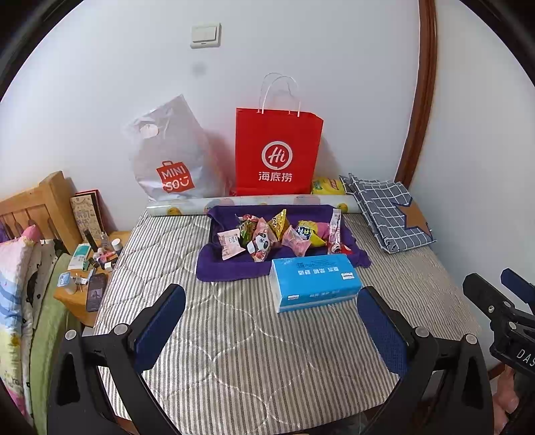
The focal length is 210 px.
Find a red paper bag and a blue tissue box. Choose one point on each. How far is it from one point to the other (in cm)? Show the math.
Red paper bag: pixel (277, 144), depth ≈ 52.3 cm
Blue tissue box: pixel (318, 280), depth ≈ 34.4 cm
Gap in the image plane ≈ 32.2 cm
Depth gap = 52.3 − 34.4 = 17.9 cm
Distance = √(gap in the image plane² + depth gap²) = √(32.2² + 17.9²) = 36.8 cm
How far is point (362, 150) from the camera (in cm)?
69.5
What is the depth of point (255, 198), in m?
0.563
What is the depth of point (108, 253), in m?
0.597
